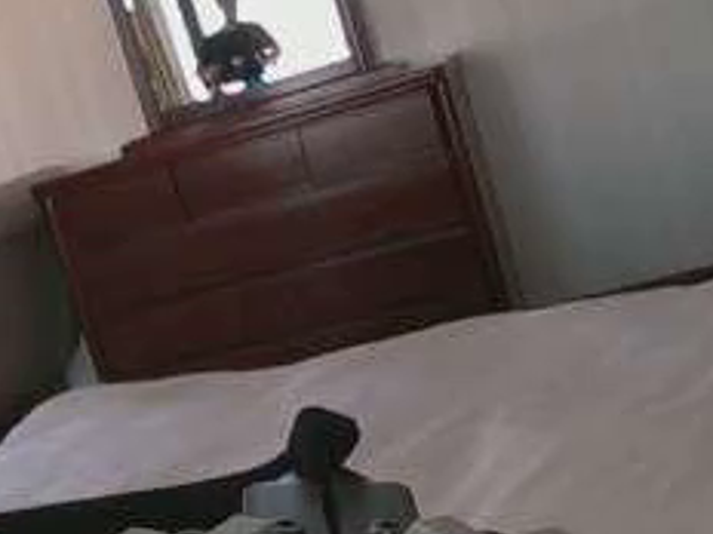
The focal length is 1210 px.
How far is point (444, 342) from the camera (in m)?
1.490
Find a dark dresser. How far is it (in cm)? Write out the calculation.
Position in the image: (293, 225)
Endpoints: (68, 279), (477, 179)
Apparent size = √((477 − 68)² + (279 − 179)²) = 421 px
Actual size ≈ 112.1 cm
Distance = focal length × actual size ÷ apparent size = 1210 × 112.1 ÷ 421 = 322.2 cm
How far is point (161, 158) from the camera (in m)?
3.151
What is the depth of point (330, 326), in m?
3.125
